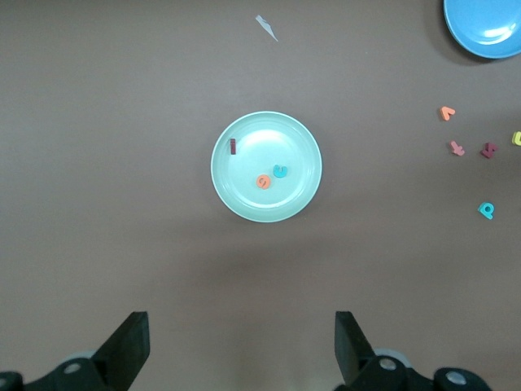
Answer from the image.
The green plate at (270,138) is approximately 19.7 cm in width.
